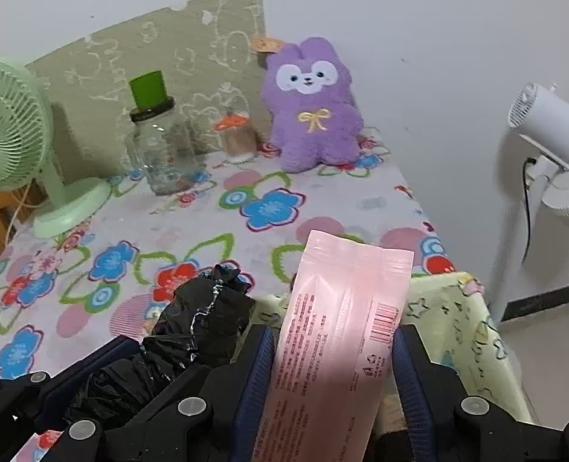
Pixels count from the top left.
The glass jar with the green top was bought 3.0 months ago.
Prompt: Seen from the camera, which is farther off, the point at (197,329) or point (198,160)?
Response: Point (198,160).

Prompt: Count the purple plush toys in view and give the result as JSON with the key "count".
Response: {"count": 1}

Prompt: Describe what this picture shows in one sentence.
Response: A black gripper holds a flat pink packet above a cream-coloured container on a table with a flowery cloth, with a purple plush toy, a glass jar and a pale green fan behind.

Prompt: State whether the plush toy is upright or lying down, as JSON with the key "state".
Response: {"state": "upright"}

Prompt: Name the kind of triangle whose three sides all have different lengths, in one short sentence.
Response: It is called a scalene triangle.

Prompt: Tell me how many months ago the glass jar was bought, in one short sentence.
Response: The glass jar was bought 3.0 months ago.

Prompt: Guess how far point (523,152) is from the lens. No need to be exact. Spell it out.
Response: Sixty-eight centimetres.

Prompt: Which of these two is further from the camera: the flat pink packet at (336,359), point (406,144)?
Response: Point (406,144).

